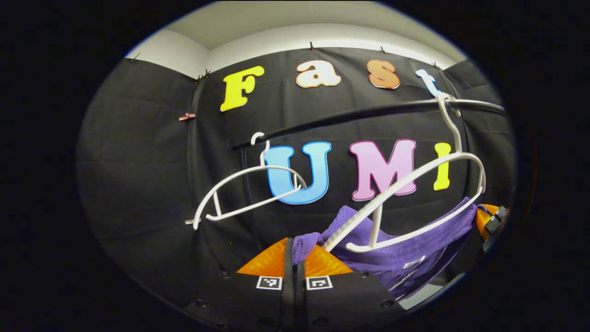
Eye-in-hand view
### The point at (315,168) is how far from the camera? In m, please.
Close to 0.651 m.

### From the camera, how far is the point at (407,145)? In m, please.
0.555 m.

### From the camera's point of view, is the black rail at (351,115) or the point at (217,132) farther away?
The more distant is the point at (217,132).

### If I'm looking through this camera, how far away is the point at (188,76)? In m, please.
It's 0.661 m away.

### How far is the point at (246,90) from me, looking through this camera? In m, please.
0.703 m.

